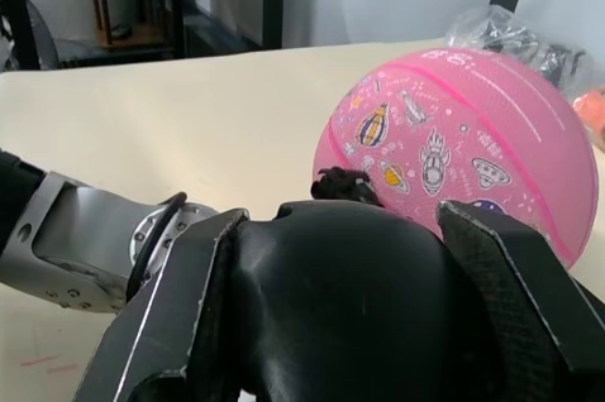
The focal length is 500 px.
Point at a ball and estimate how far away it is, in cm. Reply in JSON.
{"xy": [465, 125], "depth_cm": 25.1}
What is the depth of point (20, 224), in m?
0.233
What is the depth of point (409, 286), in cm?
7.4
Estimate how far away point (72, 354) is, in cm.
30.0
